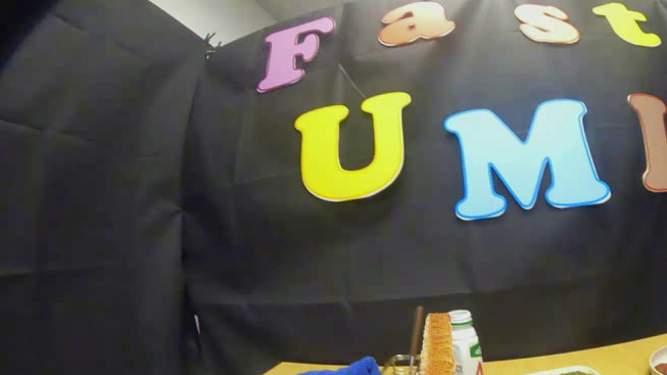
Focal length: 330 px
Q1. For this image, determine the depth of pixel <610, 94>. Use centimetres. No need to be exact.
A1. 63 centimetres

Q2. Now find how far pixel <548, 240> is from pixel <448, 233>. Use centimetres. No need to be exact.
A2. 23 centimetres

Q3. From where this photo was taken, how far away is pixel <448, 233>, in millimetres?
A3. 727 millimetres

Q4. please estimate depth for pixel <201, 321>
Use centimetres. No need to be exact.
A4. 100 centimetres

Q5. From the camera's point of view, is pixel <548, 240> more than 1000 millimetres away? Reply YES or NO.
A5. NO

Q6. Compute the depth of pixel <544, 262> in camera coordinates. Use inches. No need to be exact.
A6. 24 inches

